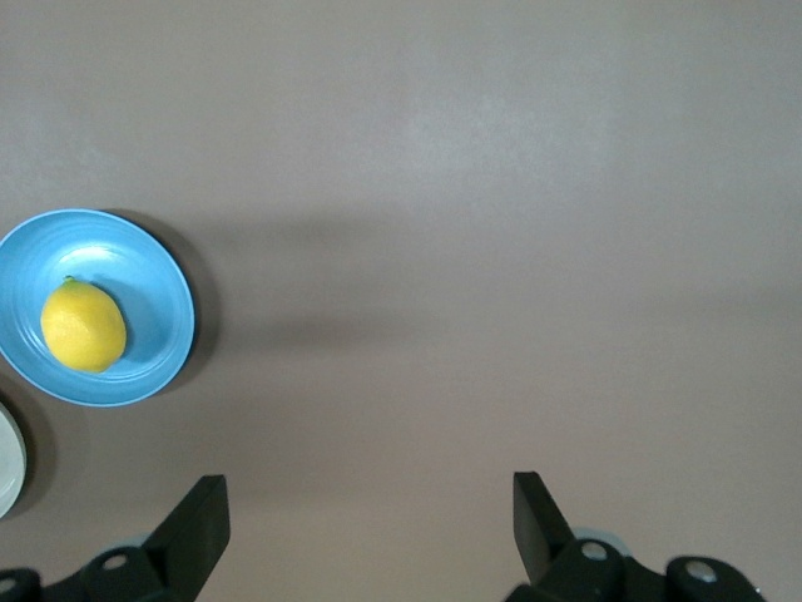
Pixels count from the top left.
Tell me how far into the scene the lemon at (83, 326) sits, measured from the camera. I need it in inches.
17.0 in

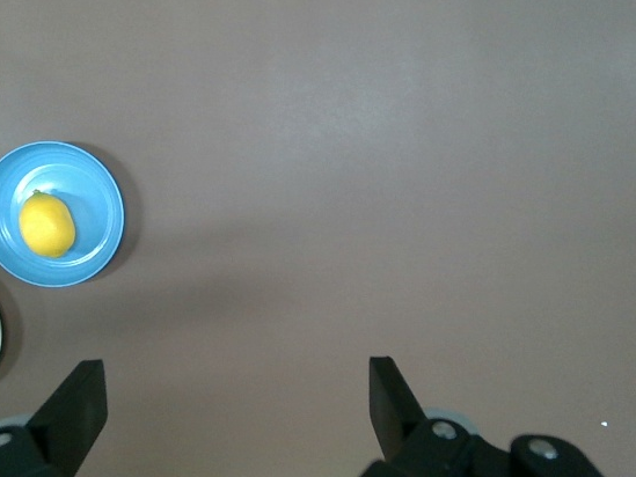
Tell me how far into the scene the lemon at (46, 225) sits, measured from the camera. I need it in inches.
22.2 in

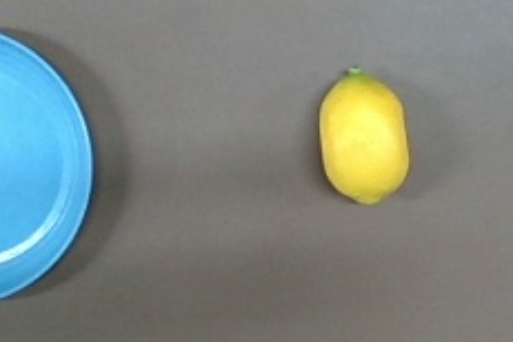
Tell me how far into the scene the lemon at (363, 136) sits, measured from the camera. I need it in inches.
22.1 in

